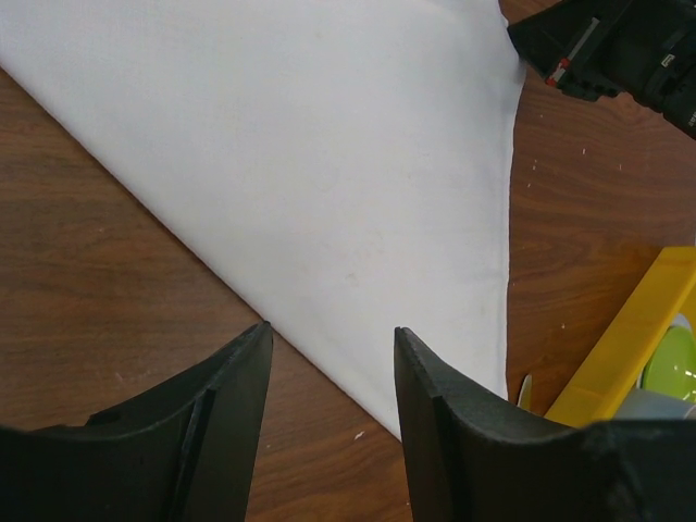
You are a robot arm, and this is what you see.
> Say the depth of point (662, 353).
539 millimeters
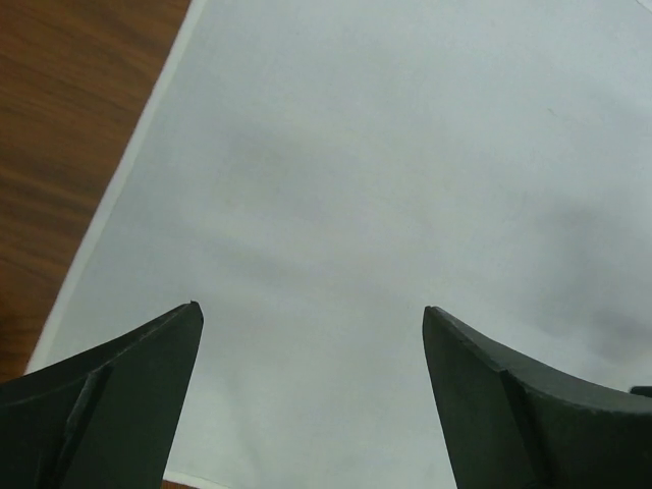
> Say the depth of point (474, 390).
96 millimeters
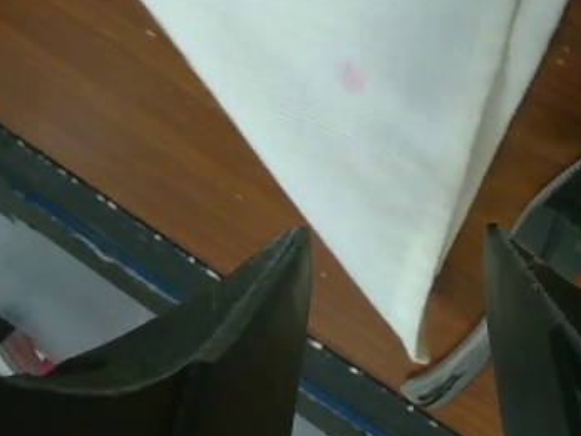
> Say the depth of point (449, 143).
177 millimeters
